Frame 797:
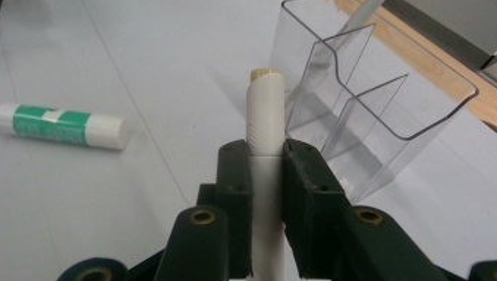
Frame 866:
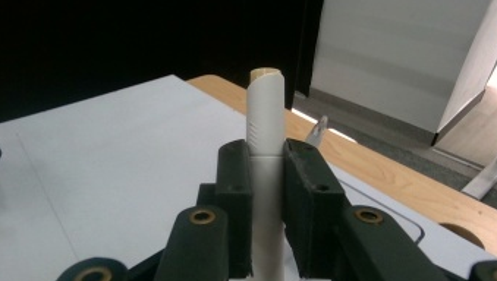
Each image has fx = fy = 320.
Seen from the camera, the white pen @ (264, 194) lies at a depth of 0.095 m.
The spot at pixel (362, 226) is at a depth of 0.068 m.
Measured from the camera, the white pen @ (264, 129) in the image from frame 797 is 0.094 m away.
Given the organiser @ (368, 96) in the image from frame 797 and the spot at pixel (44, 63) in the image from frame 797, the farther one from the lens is the spot at pixel (44, 63) in the image from frame 797.
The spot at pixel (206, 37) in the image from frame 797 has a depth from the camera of 0.362 m.
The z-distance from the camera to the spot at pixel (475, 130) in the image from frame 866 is 1.724 m.
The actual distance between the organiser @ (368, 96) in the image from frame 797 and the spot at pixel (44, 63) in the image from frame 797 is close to 0.299 m.
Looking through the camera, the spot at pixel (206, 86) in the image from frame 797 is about 0.313 m away.
